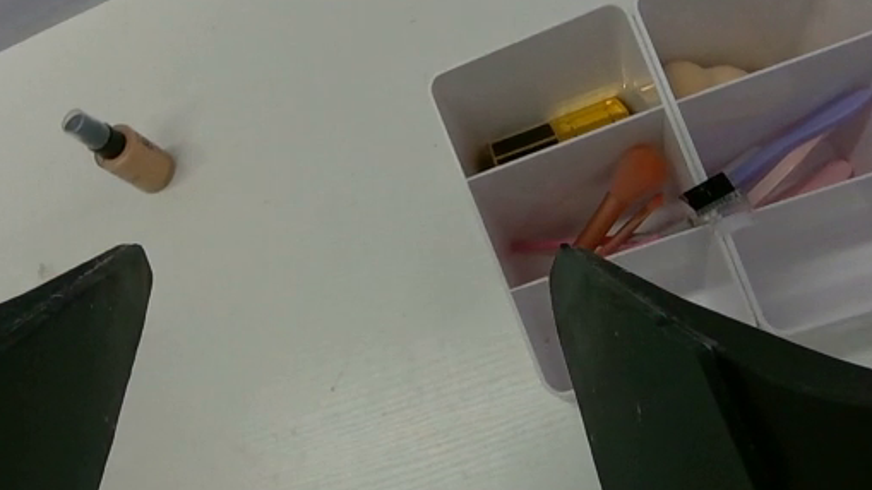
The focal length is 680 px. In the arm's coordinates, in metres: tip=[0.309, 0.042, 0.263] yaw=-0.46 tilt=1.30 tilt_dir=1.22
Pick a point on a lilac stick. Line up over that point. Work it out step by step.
Lilac stick: at (831, 115)
Spot straight below the gripper: (524, 385)
Error right in the picture ≈ 0.164 m
Error up in the picture ≈ 0.109 m
Picture right, in the arm's axes = (cos(yaw), sin(yaw)) = (cos(-0.46), sin(-0.46)) = (0.896, -0.444)
Picture up, in the arm's axes = (-sin(yaw), cos(yaw)) = (0.444, 0.896)
Move = error right · picture right + error up · picture up = 0.164 · (0.896, -0.444) + 0.109 · (0.444, 0.896) = (0.195, 0.025) m
New position = tip + move = (0.309, 0.042) + (0.195, 0.025) = (0.504, 0.067) m
Distance to move = √(0.195² + 0.025²) = 0.197 m
Lined up to begin with (within 0.02 m)? 0.197 ≥ 0.02, so no
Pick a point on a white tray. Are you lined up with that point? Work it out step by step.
White tray: at (535, 319)
Spot straight below the gripper: (524, 385)
Error right in the picture ≈ 0.018 m
Error up in the picture ≈ 0.022 m
Picture right, in the arm's axes = (cos(yaw), sin(yaw)) = (cos(-0.46), sin(-0.46)) = (0.896, -0.444)
Picture up, in the arm's axes = (-sin(yaw), cos(yaw)) = (0.444, 0.896)
Move = error right · picture right + error up · picture up = 0.018 · (0.896, -0.444) + 0.022 · (0.444, 0.896) = (0.026, 0.012) m
New position = tip + move = (0.309, 0.042) + (0.026, 0.012) = (0.335, 0.054) m
Distance to move = √(0.026² + 0.012²) = 0.029 m
Lined up (within 0.02 m)? 0.029 ≥ 0.02, so no
